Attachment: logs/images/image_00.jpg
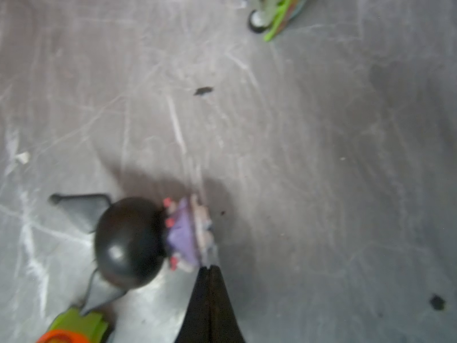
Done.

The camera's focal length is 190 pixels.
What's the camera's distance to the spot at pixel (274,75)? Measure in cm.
11.2 cm
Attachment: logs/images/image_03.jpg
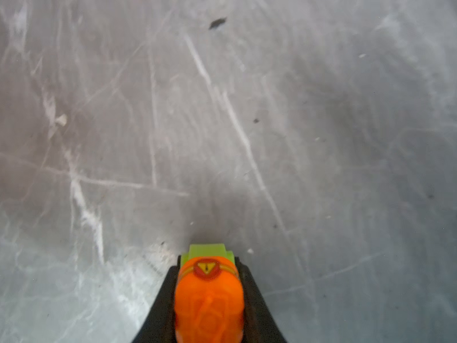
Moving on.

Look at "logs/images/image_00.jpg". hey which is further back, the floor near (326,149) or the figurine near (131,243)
the floor
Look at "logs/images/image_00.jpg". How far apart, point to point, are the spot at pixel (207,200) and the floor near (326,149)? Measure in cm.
7.2 cm
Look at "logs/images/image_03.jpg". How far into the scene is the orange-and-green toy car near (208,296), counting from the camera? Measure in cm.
6.5 cm
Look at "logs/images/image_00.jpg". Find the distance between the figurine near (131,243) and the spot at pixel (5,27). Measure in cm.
14.5 cm
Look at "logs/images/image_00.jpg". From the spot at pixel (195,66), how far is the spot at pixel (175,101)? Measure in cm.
2.3 cm
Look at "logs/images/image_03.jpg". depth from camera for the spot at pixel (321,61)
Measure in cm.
11.7 cm
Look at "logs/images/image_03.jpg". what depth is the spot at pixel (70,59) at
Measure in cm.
11.0 cm
